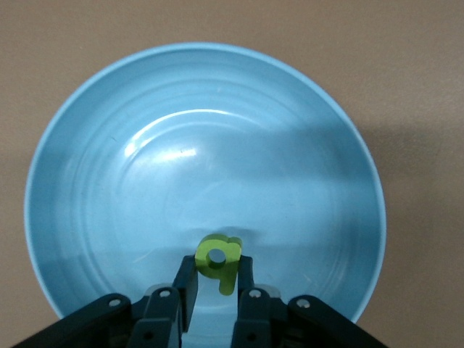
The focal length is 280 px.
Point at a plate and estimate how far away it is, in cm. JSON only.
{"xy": [192, 141], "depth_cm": 17.0}
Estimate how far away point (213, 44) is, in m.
0.138
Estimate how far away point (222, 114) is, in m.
0.166
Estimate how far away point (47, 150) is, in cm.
15.4
